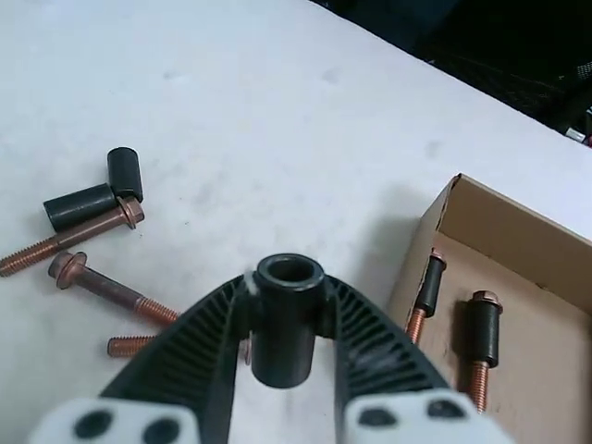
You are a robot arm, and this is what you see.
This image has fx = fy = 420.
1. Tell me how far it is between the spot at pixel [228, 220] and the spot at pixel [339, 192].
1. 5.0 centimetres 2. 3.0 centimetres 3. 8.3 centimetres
3.
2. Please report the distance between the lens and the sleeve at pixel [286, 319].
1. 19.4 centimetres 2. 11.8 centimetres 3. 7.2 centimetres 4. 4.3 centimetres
2.
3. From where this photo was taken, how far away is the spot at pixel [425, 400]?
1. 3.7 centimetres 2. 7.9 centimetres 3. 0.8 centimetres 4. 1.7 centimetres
2.
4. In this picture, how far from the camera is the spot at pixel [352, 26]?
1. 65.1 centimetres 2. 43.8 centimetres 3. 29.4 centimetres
2.
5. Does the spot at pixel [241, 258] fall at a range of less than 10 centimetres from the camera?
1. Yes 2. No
2.
